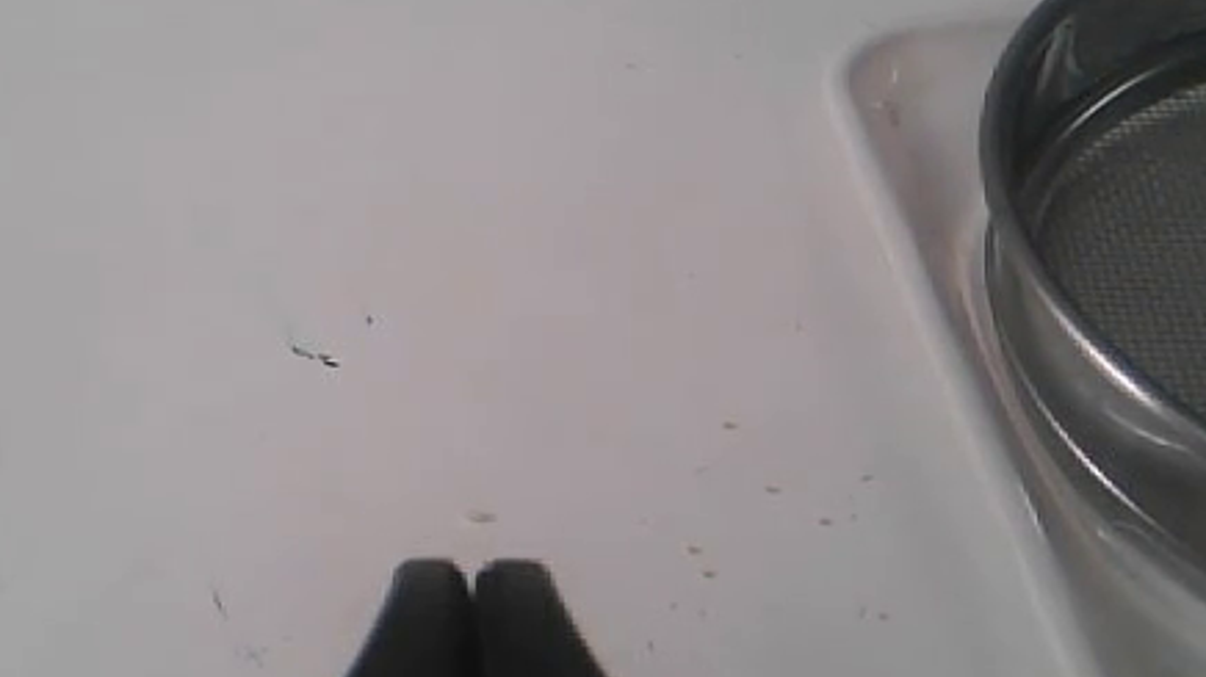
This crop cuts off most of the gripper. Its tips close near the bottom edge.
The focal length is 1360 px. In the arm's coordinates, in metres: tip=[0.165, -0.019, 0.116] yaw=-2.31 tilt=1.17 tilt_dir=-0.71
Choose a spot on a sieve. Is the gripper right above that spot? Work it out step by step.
Sieve: at (1163, 98)
Spot straight below the gripper: below the image
Error right in the image ~ 0.166 m
Error up in the image ~ 0.212 m
Image right, in the arm's axes = (cos(yaw), sin(yaw)) = (cos(-2.31), sin(-2.31)) = (-0.674, -0.739)
Image up, in the arm's axes = (-sin(yaw), cos(yaw)) = (0.739, -0.674)
Move = error right * image right + error up * image up = 0.166 * (-0.674, -0.739) + 0.212 * (0.739, -0.674) = (0.045, -0.266) m
Goal = tip + move = (0.165, -0.019) + (0.045, -0.266) = (0.210, -0.285) m
Distance to move = sqrt(0.045**2 + (-0.266)**2) = 0.270 m
Lined up (within 0.02 m)? 0.270 >= 0.02, so no
